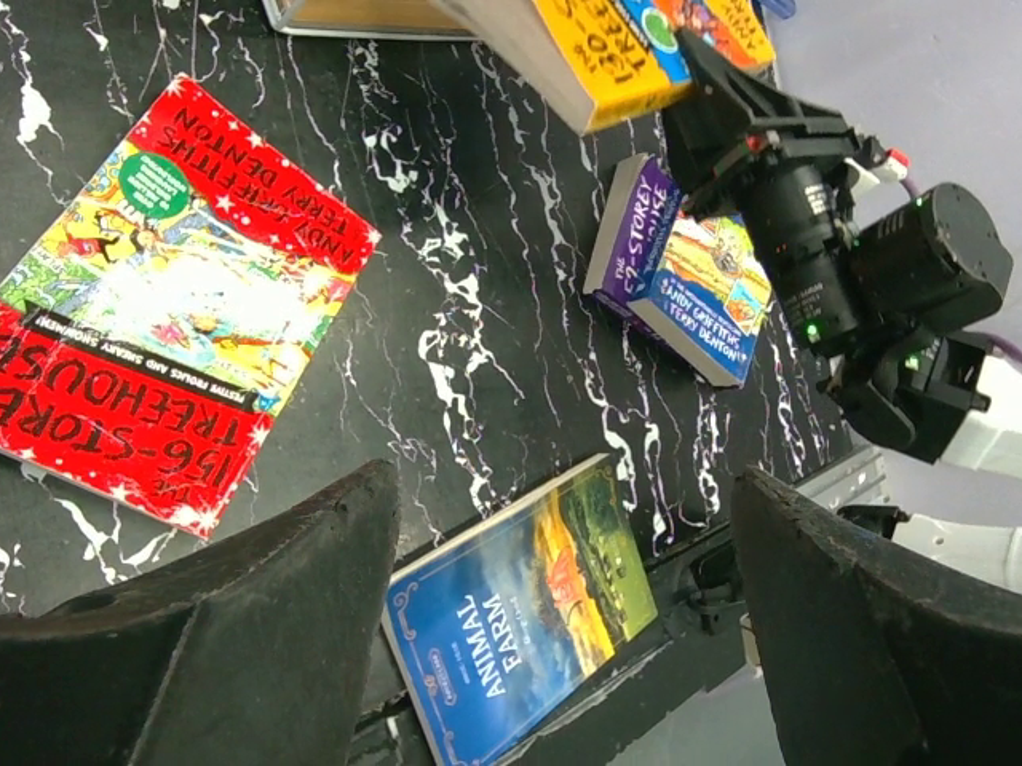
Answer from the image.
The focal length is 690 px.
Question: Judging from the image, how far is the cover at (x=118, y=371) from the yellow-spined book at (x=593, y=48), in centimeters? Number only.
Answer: 28.3

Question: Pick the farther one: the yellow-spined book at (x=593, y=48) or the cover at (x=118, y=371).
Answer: yellow-spined book

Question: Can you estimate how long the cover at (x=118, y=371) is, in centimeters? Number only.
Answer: 19.5

